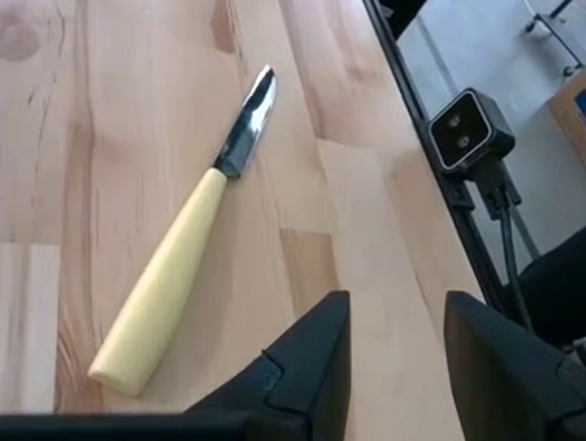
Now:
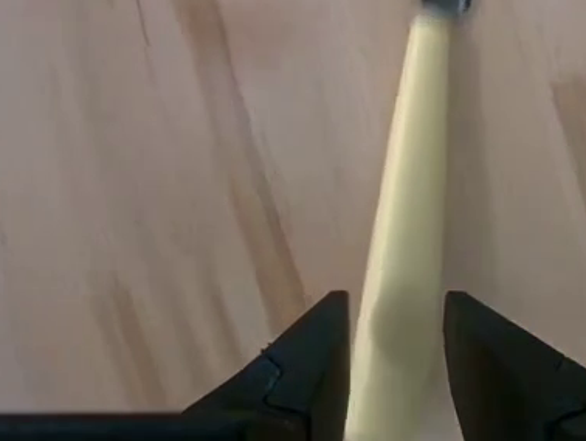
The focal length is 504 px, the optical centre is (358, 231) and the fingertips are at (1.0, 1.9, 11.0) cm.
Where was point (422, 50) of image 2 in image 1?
[207, 188]
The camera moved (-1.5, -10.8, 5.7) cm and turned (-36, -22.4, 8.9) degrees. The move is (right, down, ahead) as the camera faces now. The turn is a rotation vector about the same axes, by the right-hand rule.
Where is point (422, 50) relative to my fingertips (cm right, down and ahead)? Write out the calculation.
Same point in image 1: (207, 188)
Lens distortion: small
Without the rotation = (207, 188) rotated by (36, 22.4, -8.9) degrees = (365, -178)
Shift in y = -178 - 50 = -228 px
Pixels from centre = -178 - 231 = -409 px
Depth = (focal length * move down - pixels from centre * move ahead) / shift = (504 * (-10.8) - (-409) * 5.7) / (-228) = (-5443.2 - (-2331.3)) / (-228) = -3111.9 / (-228) = 13.6 cm
Right of the camera = (x - centre x) * depth / focal length = (422 - 358) * 13.6 / 504 = 1.7 cm
Down from the camera = (y - centre y) * depth / focal length = (50 - 231) * 13.6 / 504 = -4.9 cm
From the fingertips = (right, down, depth) - fingertips = (1.7, -4.9, 13.6) - (1.0, 1.9, 11.0) = (0.7, -6.8, 2.6) cm
Is that point where the fingertips would close? no
